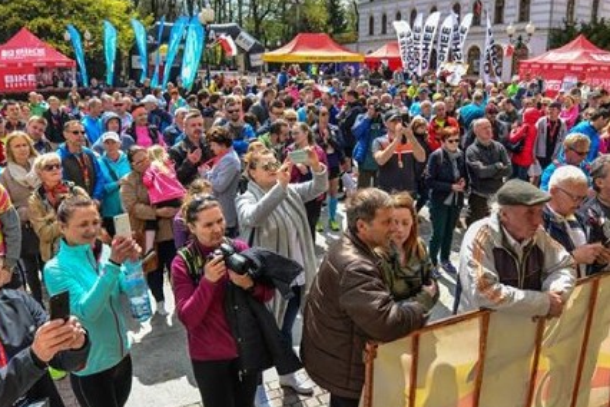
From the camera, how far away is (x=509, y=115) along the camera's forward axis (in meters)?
11.5

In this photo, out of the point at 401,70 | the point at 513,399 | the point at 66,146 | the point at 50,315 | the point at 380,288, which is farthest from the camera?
the point at 401,70

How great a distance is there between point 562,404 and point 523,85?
74.4 feet

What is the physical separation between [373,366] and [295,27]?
58.9 meters

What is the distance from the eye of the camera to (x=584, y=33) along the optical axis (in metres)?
39.4

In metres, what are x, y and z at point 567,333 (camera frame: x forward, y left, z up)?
(3.61, -1.70, -0.84)

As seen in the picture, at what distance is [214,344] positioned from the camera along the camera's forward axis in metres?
3.42

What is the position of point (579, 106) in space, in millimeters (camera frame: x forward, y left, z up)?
(16408, -8111, 2875)

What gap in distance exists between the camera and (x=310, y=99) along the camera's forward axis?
1598 centimetres

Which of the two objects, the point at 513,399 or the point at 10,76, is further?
the point at 10,76

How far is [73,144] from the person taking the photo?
20.1 ft

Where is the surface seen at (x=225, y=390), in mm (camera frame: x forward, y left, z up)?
(3549, 510, -1194)

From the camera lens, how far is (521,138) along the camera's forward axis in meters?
9.71

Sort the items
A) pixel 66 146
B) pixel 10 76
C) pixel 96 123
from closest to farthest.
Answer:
pixel 66 146 < pixel 96 123 < pixel 10 76

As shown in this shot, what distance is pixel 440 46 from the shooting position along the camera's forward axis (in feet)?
80.0

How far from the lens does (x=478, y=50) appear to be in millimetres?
49785

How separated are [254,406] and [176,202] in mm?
2287

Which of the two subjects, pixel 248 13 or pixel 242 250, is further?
pixel 248 13

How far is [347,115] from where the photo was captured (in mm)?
10406

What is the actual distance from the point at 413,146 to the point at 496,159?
3.70ft

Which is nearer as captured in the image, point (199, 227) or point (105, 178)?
point (199, 227)

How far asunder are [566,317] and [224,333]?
217 cm

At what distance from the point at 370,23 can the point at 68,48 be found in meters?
42.2
